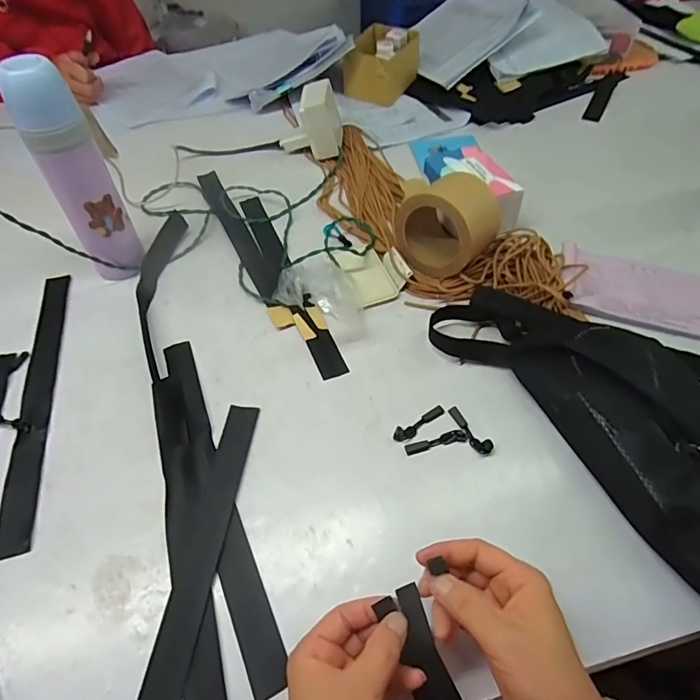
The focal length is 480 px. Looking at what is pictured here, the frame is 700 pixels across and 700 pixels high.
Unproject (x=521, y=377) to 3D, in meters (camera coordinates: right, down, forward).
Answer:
(0.178, 0.029, 0.498)

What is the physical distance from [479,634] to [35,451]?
16.98 inches

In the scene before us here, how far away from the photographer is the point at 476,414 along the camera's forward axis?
0.49m

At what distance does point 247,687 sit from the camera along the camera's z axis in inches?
13.80

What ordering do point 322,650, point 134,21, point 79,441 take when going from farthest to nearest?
point 134,21
point 79,441
point 322,650

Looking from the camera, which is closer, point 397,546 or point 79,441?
point 397,546

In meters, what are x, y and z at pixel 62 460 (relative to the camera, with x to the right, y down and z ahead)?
(-0.278, 0.107, 0.465)

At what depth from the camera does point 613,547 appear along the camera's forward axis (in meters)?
0.41

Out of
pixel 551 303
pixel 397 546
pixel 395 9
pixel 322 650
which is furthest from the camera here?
pixel 395 9

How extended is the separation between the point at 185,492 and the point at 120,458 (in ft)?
0.26

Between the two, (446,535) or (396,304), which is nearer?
(446,535)

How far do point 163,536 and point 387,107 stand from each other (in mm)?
808

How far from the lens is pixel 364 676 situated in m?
0.30

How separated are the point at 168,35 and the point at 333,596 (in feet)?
6.75

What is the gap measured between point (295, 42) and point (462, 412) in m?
0.88

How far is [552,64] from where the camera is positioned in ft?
2.87

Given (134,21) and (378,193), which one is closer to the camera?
(378,193)

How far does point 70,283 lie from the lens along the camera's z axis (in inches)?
24.12

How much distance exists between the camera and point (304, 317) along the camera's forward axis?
1.843ft

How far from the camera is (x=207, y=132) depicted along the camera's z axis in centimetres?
86.9

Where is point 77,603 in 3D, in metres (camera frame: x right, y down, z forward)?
(-0.219, 0.204, 0.387)

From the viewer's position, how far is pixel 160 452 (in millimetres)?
467

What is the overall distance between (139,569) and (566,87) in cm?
100.6
